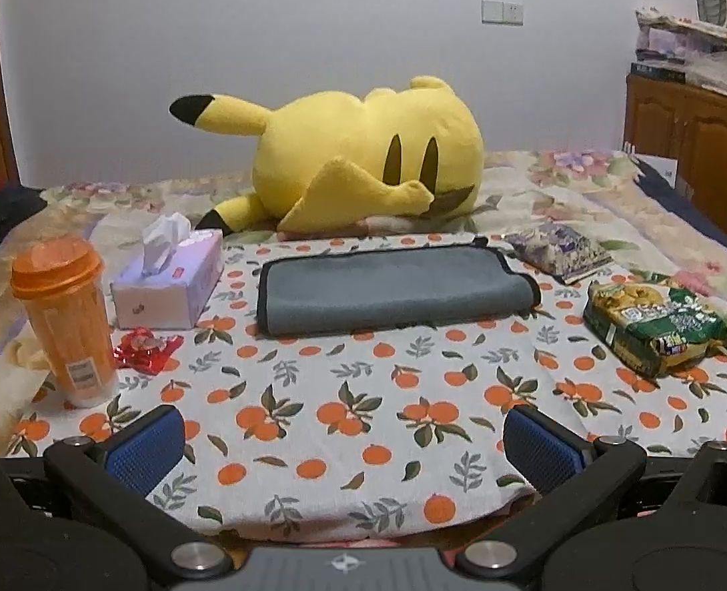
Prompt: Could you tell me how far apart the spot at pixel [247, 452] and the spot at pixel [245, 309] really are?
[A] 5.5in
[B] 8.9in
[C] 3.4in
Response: B

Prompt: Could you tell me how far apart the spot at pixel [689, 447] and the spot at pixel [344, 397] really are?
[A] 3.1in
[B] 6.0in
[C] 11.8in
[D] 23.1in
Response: C

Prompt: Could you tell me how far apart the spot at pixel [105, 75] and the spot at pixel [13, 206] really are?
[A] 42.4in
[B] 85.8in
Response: A

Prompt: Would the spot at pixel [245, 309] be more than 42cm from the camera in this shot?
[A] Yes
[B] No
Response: A

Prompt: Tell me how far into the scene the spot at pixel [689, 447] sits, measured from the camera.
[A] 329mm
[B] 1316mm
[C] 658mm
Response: A

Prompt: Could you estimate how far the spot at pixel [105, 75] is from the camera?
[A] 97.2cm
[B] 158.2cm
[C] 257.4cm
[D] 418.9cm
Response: B

